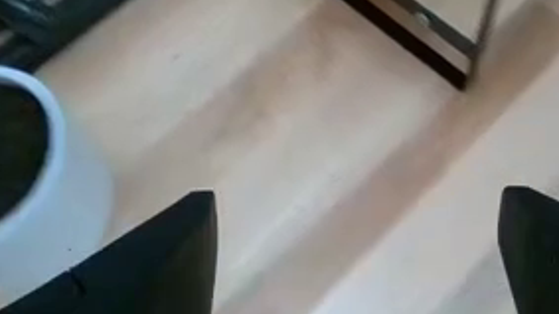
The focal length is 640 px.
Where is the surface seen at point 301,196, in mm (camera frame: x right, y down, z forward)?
(12, 21, 355)

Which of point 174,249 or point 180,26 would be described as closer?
point 174,249

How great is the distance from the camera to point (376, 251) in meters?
0.339

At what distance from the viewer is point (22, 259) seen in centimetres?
30.7

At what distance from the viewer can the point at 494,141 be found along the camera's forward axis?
14.08 inches

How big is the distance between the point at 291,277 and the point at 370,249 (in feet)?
0.144

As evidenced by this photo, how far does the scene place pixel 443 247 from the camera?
0.336 m

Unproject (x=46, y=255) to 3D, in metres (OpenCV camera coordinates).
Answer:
(-0.112, 0.047, 0.316)

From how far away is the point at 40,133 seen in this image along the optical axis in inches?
11.98

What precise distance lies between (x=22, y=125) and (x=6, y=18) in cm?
11.6

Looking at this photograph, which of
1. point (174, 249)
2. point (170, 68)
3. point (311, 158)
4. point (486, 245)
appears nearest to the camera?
point (174, 249)

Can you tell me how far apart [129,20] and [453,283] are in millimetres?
256

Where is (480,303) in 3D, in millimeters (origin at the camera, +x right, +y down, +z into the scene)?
(101, 73, 323)

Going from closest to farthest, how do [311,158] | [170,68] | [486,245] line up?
[486,245], [311,158], [170,68]

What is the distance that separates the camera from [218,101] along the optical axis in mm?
384

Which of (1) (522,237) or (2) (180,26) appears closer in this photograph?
(1) (522,237)

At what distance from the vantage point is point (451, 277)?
329mm

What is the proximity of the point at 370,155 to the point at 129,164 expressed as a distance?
13.8 cm

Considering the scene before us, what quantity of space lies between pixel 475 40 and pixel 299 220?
5.30 inches

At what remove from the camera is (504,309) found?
12.62 inches

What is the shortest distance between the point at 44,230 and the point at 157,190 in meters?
0.076

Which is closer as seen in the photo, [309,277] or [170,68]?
[309,277]

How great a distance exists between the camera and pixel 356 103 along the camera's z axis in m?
0.375
